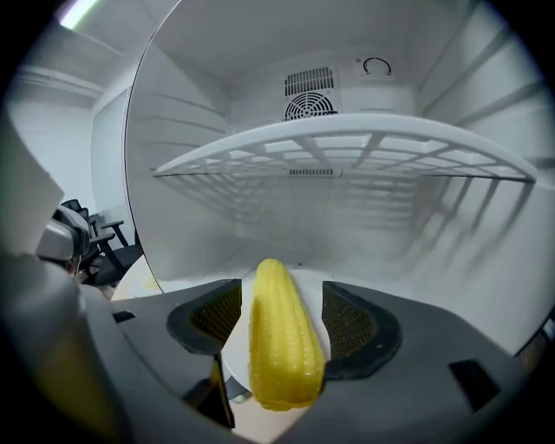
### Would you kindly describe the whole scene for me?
A gripper with two dark jaws holds a yellow, corn-shaped object in front of a white, fridge-like compartment. Inside the compartment are a white slatted shelf and some vents on the back wall. Part of a room with dark office seating is visible on the left.

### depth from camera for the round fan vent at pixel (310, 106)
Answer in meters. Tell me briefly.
Somewhere near 0.17 m.

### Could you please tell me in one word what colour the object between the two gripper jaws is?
Yellow

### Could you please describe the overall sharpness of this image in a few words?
Slightly soft, with blurry edges

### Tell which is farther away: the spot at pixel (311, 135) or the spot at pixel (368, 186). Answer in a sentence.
The more distant is the spot at pixel (368, 186).

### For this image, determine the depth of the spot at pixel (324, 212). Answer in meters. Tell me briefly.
Roughly 0.21 m from the viewpoint.

